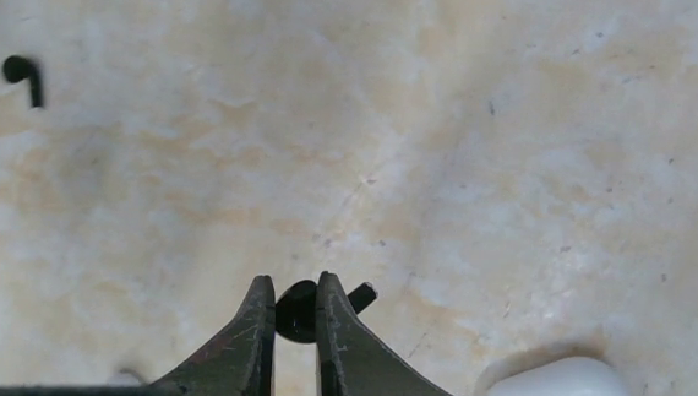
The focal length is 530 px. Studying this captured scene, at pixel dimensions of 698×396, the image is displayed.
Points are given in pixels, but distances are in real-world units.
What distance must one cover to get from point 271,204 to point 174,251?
0.064m

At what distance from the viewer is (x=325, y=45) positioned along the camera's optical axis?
0.270 meters

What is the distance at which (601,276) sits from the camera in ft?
0.850

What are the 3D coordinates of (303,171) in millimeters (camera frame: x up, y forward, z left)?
(14, 277, 25)

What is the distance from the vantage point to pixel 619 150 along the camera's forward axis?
25.3cm

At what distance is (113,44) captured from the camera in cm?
28.8

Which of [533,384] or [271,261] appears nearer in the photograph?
[533,384]

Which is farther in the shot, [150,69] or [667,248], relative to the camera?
[150,69]

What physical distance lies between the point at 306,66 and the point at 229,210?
0.086 metres

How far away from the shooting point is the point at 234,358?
3.36 inches

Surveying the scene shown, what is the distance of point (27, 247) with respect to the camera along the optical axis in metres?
0.308

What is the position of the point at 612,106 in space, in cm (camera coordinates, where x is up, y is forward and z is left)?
(4.2, 25.2, -12.1)

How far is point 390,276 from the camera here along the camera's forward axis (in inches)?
10.82

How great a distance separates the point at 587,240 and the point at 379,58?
0.438 feet

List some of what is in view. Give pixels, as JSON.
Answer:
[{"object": "tiny black bud", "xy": [295, 313]}]

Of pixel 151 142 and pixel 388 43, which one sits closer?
pixel 388 43

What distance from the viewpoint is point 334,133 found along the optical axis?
0.896 ft

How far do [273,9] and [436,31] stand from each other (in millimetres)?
83
